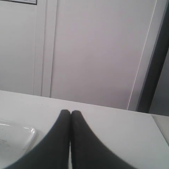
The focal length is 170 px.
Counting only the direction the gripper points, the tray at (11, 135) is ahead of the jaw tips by 12.5 in.
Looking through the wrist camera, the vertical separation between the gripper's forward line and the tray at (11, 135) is 10.4 in down.
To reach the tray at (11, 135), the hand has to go left.
